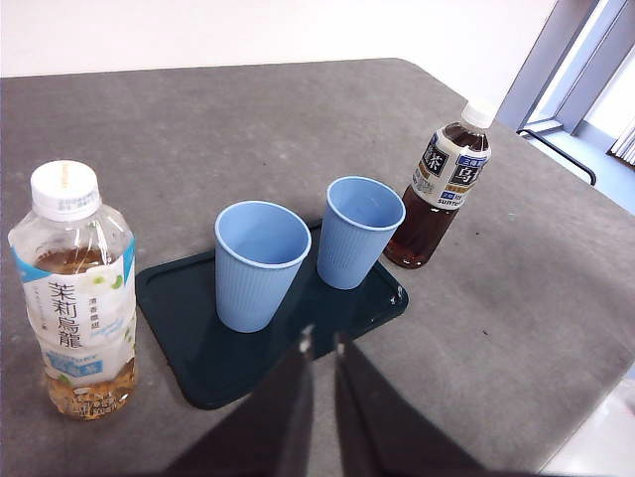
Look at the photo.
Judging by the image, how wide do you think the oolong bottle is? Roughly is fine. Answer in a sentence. I'd say 61 mm.
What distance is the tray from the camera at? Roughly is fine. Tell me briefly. About 424 mm.
